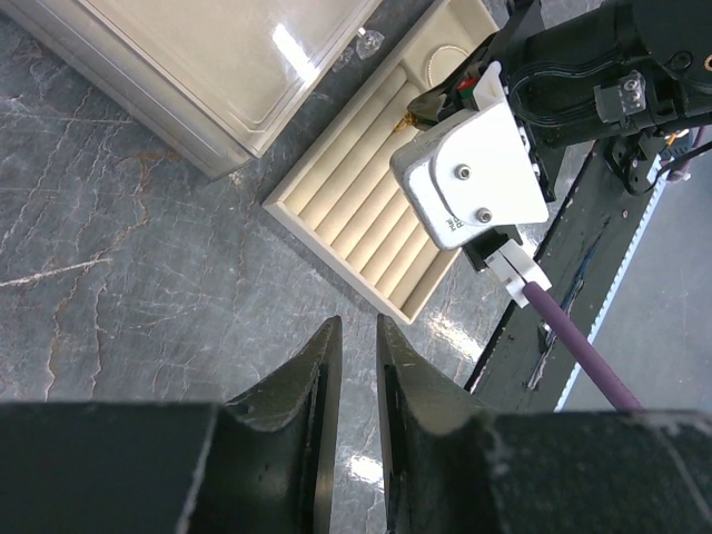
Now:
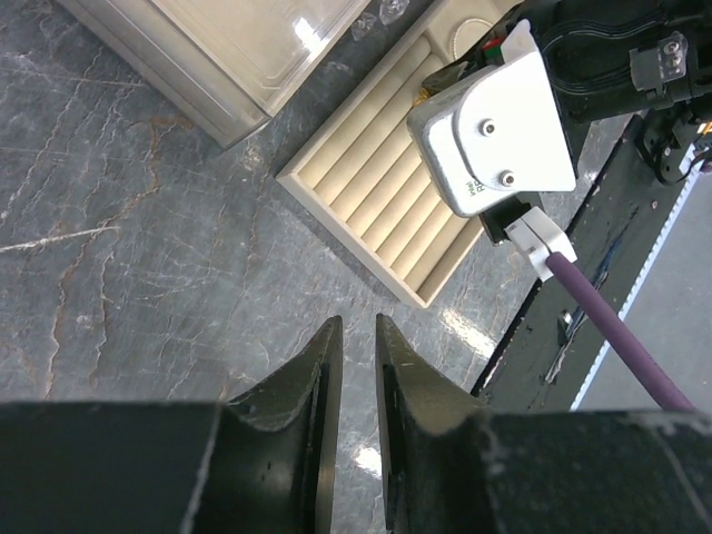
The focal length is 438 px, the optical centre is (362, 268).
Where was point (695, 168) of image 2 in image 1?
[662, 177]
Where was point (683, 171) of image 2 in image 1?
[651, 181]
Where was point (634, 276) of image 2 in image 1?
[609, 283]
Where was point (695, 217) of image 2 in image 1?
[665, 224]
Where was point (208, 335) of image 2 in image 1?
[200, 359]
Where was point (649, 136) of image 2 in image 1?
[617, 149]
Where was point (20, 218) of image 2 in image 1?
[14, 255]
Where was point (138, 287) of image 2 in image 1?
[131, 316]
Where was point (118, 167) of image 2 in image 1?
[109, 201]
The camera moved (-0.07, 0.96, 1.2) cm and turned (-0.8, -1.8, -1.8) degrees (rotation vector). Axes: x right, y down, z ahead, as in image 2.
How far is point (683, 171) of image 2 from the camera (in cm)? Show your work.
Match in image 1: (651, 181)
Lens distortion: small
Without the rotation = (651, 181) rotated by (0.8, 1.8, 1.8) degrees = (675, 182)
Parallax in y = 182 - 171 = 11 px
Pixels from centre = 182 - 268 = -86 px
Depth = (focal length · move down - pixels from centre · move ahead) / parallax = (438 · 0.96 - (-86) · 1.2) / 11 = (420.48 - (-103.2)) / 11 = 523.68 / 11 = 47.6 cm
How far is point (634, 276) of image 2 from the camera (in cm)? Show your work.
Match in image 1: (609, 283)
Lens distortion: small
Without the rotation = (609, 283) rotated by (0.8, 1.8, 1.8) degrees = (627, 285)
Parallax in y = 285 - 276 = 9 px, too small to triangulate
Depth ≈ 46.0 cm
